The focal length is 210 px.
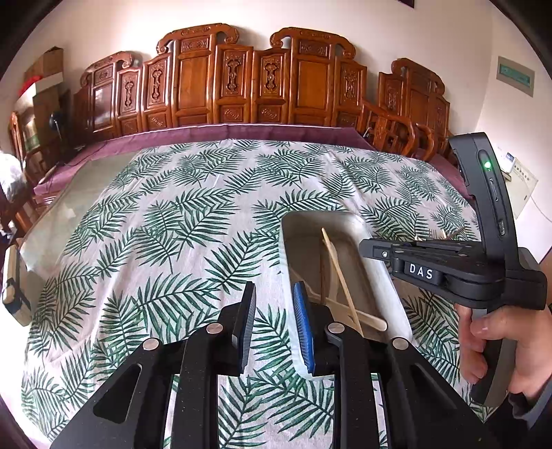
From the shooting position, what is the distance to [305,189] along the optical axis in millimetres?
427

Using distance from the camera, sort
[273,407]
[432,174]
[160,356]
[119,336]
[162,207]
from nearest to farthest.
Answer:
[160,356]
[273,407]
[119,336]
[162,207]
[432,174]

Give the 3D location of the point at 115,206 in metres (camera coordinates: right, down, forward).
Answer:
(-0.341, -0.061, 0.356)

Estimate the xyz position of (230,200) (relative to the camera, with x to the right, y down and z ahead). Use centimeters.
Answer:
(-8.4, -6.5, 38.5)

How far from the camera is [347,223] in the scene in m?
0.30

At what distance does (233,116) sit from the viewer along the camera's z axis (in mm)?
1089

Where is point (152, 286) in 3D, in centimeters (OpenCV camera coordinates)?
(-16.6, 6.9, 24.7)

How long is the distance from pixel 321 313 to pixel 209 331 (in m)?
0.05

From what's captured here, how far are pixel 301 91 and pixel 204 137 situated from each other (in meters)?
0.63

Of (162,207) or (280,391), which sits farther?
(162,207)

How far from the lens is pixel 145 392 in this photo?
0.145 ft

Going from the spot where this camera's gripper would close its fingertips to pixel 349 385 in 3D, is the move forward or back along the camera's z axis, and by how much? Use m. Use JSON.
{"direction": "back", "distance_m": 0.078}

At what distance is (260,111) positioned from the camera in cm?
108.5

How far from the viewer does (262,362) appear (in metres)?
0.20

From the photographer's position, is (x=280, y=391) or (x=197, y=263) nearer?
(x=280, y=391)

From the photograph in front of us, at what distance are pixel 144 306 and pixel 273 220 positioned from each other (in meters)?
0.24

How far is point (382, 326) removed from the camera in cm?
20.6

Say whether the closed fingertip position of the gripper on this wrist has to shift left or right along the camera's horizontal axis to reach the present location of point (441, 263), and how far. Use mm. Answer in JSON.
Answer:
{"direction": "right", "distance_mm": 95}

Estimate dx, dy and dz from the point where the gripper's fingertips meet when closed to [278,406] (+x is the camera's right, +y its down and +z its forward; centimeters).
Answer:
(0.3, 13.7, 3.1)

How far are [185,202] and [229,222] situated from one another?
0.11 metres

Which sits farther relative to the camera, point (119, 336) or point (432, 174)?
point (432, 174)

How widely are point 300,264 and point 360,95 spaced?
128.0cm

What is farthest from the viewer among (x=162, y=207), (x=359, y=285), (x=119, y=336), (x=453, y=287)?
(x=162, y=207)

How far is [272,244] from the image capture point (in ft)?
1.03

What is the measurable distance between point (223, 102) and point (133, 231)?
3.433 feet

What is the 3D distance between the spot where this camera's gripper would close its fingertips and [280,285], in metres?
0.14

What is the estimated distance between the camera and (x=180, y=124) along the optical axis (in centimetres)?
107.3
